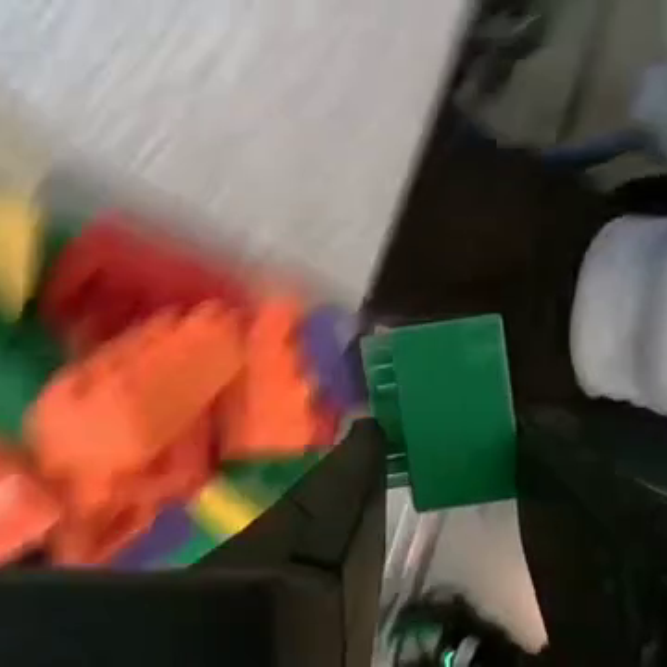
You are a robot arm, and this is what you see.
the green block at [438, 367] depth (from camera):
101mm
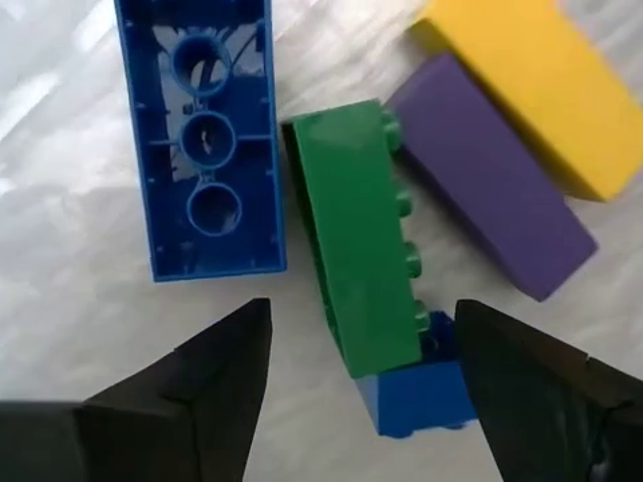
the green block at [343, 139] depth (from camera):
92mm
